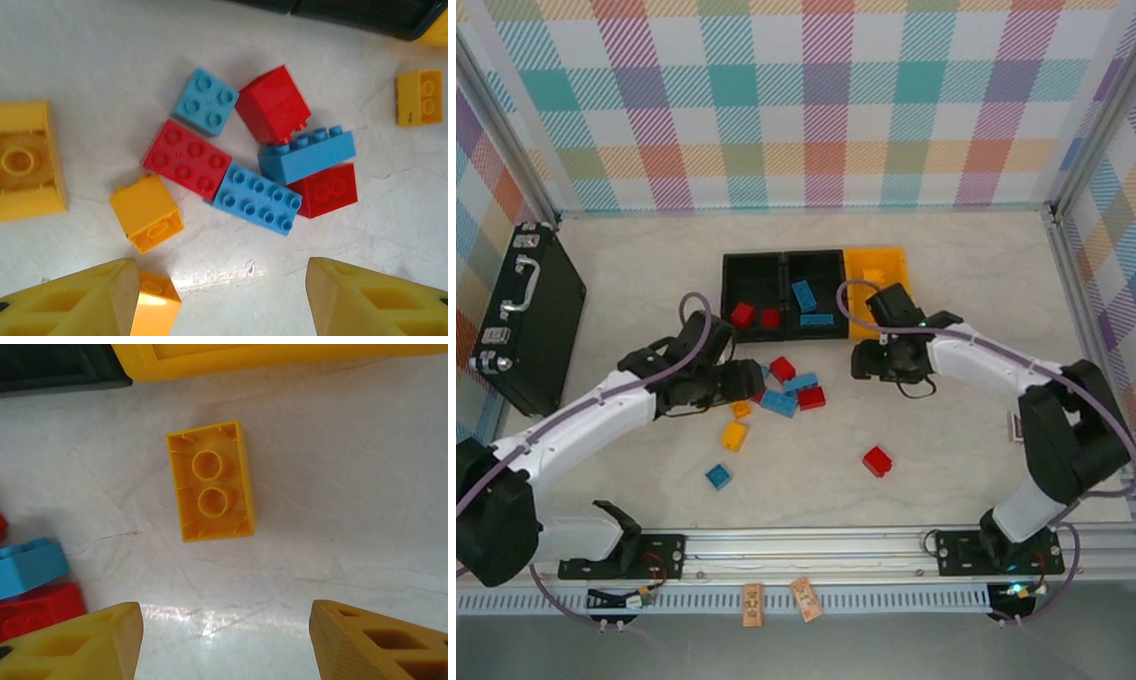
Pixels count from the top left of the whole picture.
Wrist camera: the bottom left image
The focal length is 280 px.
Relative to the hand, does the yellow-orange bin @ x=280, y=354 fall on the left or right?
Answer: I'm going with right.
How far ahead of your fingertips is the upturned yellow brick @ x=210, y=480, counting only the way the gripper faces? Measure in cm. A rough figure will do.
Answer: 4 centimetres more.
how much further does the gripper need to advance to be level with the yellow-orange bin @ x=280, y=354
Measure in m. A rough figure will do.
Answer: About 0.04 metres.
